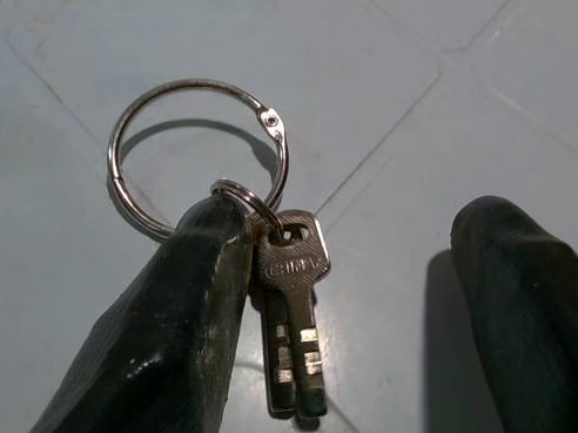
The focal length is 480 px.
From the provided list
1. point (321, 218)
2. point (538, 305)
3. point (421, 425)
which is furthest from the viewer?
point (321, 218)

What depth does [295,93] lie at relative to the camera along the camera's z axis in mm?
136

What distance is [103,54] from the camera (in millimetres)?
135

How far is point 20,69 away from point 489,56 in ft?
0.472

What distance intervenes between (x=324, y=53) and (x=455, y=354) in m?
0.096

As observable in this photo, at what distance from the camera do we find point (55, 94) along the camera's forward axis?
0.412ft

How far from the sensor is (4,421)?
8.5cm

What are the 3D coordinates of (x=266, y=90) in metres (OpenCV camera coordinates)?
(-0.006, -0.036, 0.135)

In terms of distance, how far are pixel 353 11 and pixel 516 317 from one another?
12.5 cm

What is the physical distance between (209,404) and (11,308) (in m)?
0.046

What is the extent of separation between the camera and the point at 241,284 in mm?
97

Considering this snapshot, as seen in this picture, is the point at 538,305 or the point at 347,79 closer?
the point at 538,305

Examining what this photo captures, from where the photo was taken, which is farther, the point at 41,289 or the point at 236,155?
the point at 236,155

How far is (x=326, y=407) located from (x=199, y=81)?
88 millimetres

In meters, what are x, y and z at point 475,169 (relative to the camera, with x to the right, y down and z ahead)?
(0.052, -0.013, 0.130)

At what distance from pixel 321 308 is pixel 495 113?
0.087 metres

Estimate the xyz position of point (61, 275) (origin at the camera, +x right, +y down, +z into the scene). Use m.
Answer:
(-0.046, 0.012, 0.100)

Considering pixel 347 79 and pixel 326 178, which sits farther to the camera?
pixel 347 79

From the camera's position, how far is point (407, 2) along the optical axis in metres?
0.169

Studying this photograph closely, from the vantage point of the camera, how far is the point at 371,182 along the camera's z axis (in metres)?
0.122

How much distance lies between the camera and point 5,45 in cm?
13.3

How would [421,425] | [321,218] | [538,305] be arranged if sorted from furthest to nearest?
[321,218] > [421,425] > [538,305]

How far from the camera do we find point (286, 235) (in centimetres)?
10.9
